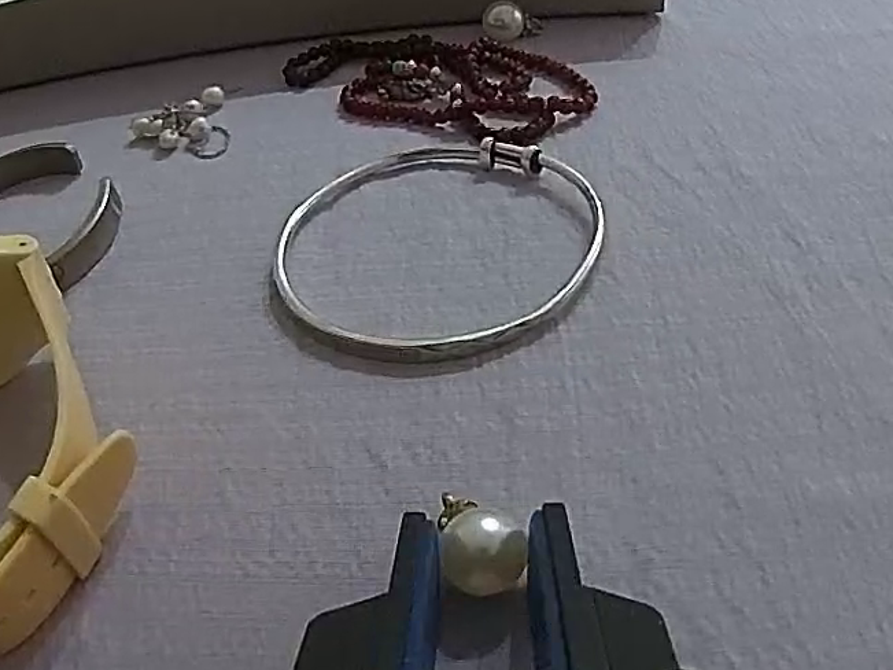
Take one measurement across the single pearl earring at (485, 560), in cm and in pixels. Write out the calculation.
Physical span ≈ 1.3 cm
Edge pixels: (479, 506), (489, 596)
Apparent span = √((489 - 479)² + (596 - 506)²) = 91 px
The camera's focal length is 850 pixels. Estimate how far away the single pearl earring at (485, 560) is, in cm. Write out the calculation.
Distance = focal length × physical span / apparent span = 850 × 1.3 / 91 = 12.1 cm
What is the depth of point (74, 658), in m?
0.116
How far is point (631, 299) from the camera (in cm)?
16.7
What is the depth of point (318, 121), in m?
0.226
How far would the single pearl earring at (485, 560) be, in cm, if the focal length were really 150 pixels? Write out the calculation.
Distance = focal length × physical span / apparent span = 150 × 1.3 / 91 = 2.1 cm
